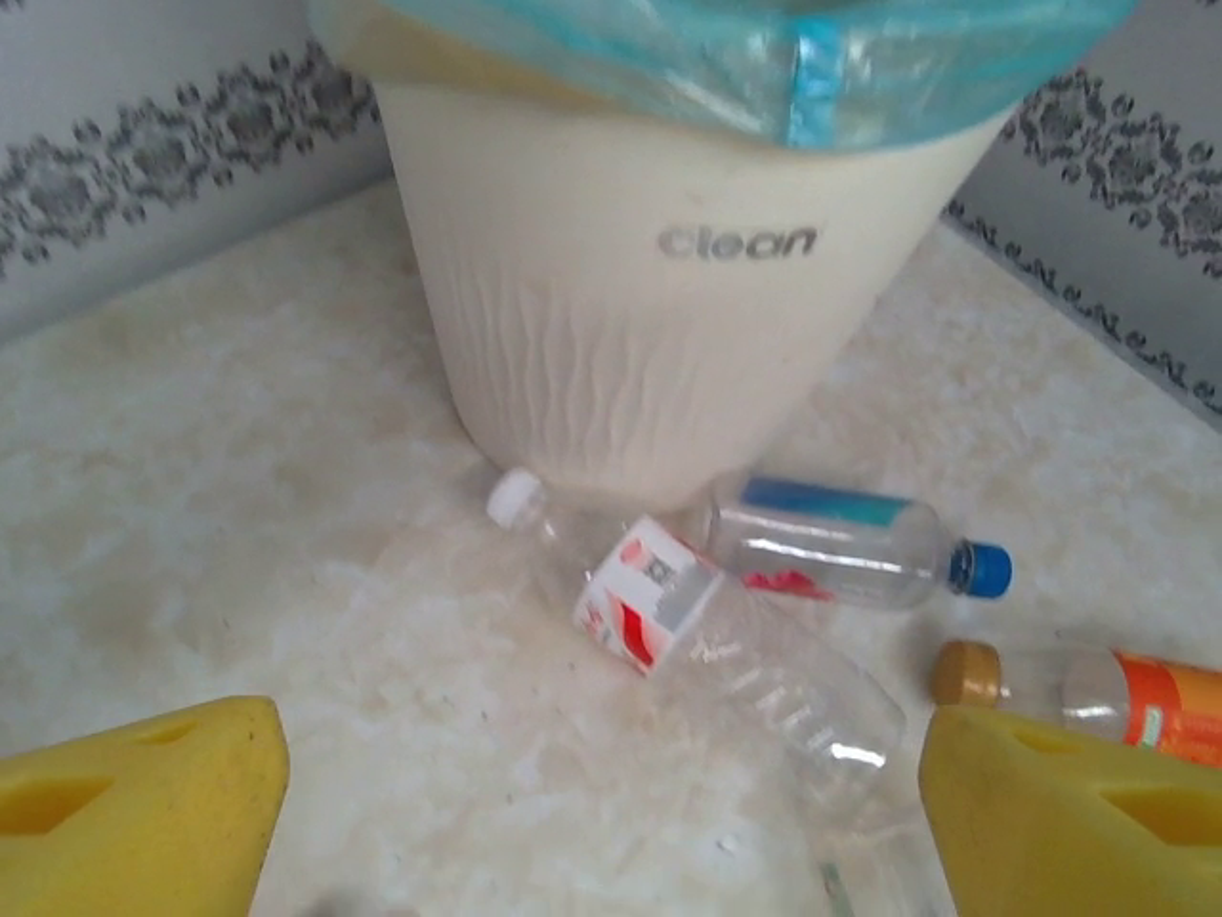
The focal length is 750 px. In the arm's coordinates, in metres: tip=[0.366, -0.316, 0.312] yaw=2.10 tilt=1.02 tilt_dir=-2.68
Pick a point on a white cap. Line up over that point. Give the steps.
White cap: pixel (514, 499)
Going straight down, the gripper lands at: (528, 876)
Gap right in the image ≈ -0.018 m
Gap up in the image ≈ 0.171 m
Image right, in the arm's axes = (cos(yaw), sin(yaw)) = (cos(2.10), sin(2.10)) = (-0.505, 0.863)
Image up, in the arm's axes = (-sin(yaw), cos(yaw)) = (-0.863, -0.505)
Move = gap right × image right + gap up × image up = -0.018 × (-0.505, 0.863) + 0.171 × (-0.863, -0.505) = (-0.138, -0.102) m
Target = tip + move = (0.366, -0.316) + (-0.138, -0.102) = (0.228, -0.418) m
Distance to move = √((-0.138)² + (-0.102)²) = 0.172 m
Lined up before moving (within 0.02 m)? 0.172 ≥ 0.02, so no
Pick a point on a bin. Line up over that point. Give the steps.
Bin: pixel (631, 308)
Going straight down, the gripper lands at: (528, 876)
Gap right in the image ≈ 0.020 m
Gap up in the image ≈ 0.165 m
Image right, in the arm's axes = (cos(yaw), sin(yaw)) = (cos(2.10), sin(2.10)) = (-0.505, 0.863)
Image up, in the arm's axes = (-sin(yaw), cos(yaw)) = (-0.863, -0.505)
Move = gap right × image right + gap up × image up = 0.020 × (-0.505, 0.863) + 0.165 × (-0.863, -0.505) = (-0.152, -0.066) m
Target = tip + move = (0.366, -0.316) + (-0.152, -0.066) = (0.214, -0.382) m
Distance to move = √((-0.152)² + (-0.066)²) = 0.166 m
Lined up before moving (within 0.02 m)? 0.166 ≥ 0.02, so no
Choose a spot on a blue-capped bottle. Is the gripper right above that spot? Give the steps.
Blue-capped bottle: pixel (841, 543)
Going straight down, the gripper lands at: (528, 876)
Gap right in the image ≈ 0.151 m
Gap up in the image ≈ 0.151 m
Image right, in the arm's axes = (cos(yaw), sin(yaw)) = (cos(2.10), sin(2.10)) = (-0.505, 0.863)
Image up, in the arm's axes = (-sin(yaw), cos(yaw)) = (-0.863, -0.505)
Move = gap right × image right + gap up × image up = 0.151 × (-0.505, 0.863) + 0.151 × (-0.863, -0.505) = (-0.207, 0.054) m
Target = tip + move = (0.366, -0.316) + (-0.207, 0.054) = (0.159, -0.262) m
Distance to move = √((-0.207)² + 0.054²) = 0.214 m
Lined up (within 0.02 m)? 0.214 ≥ 0.02, so no
